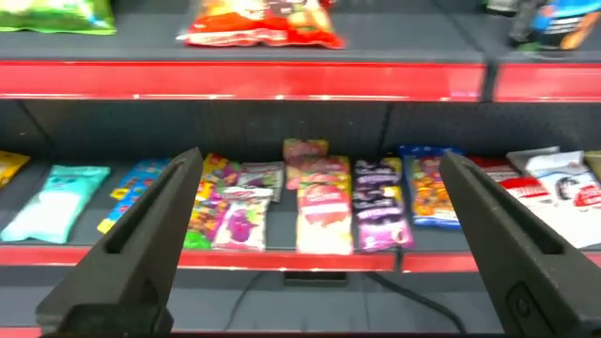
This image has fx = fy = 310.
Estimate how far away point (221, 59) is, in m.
0.335
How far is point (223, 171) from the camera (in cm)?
77.0
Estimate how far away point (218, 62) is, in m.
0.333
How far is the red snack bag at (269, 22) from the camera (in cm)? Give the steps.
Real span ≈ 15.6 cm
Opposite edges: (195, 21), (331, 24)
Apparent span = √((331 - 195)² + (24 - 21)²) = 136 px
Distance from the camera = focal length · real span / apparent span = 310 · 15.6 / 136 = 35.6 cm
